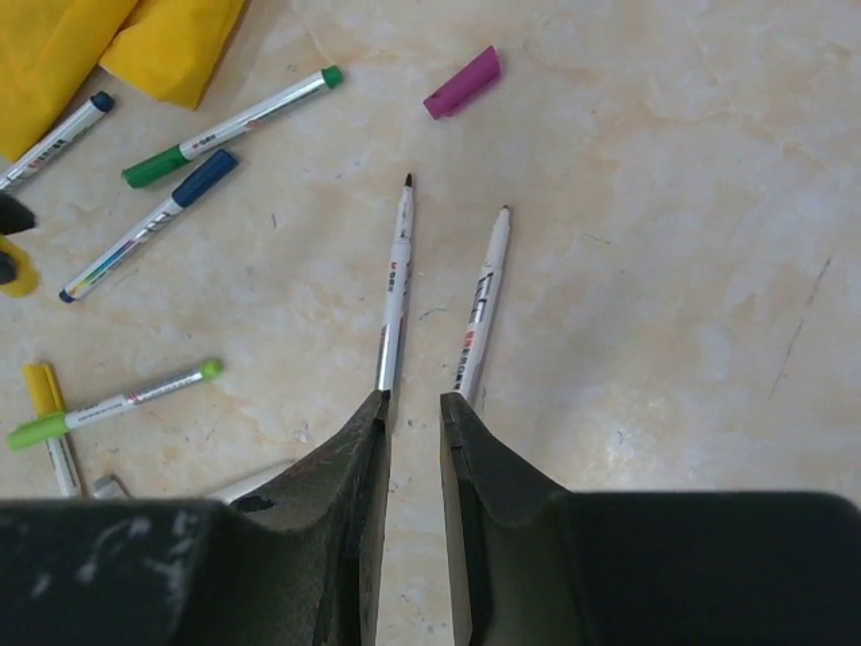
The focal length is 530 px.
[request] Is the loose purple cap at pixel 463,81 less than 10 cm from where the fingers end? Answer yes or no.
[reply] no
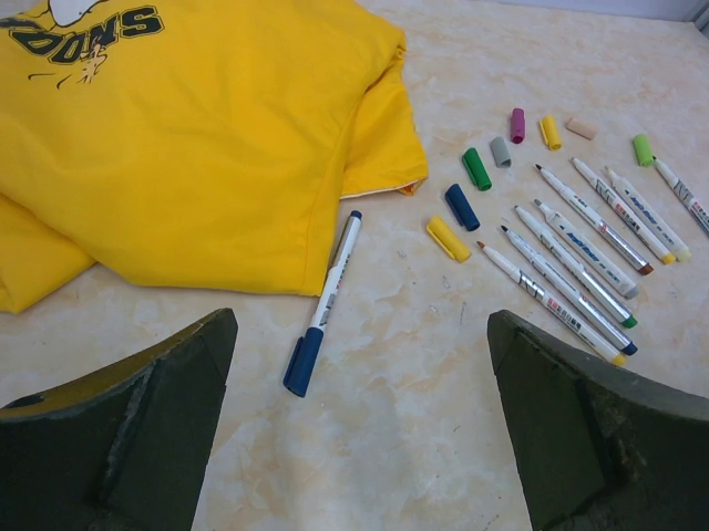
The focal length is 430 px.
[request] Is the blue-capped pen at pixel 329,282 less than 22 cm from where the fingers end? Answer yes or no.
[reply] yes
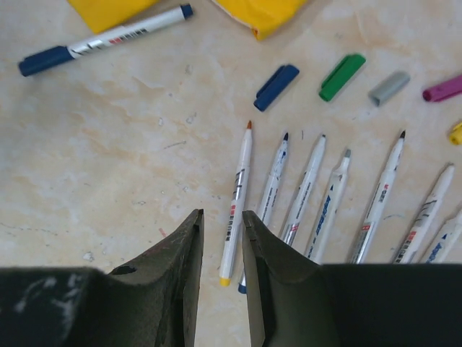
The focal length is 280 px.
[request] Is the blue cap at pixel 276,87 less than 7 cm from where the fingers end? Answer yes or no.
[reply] no
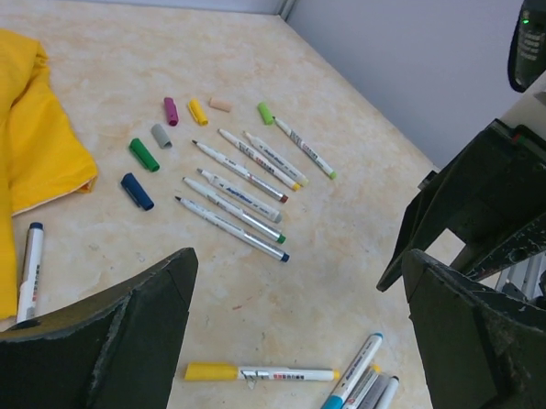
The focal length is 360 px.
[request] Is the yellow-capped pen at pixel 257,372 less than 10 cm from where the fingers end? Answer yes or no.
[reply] no
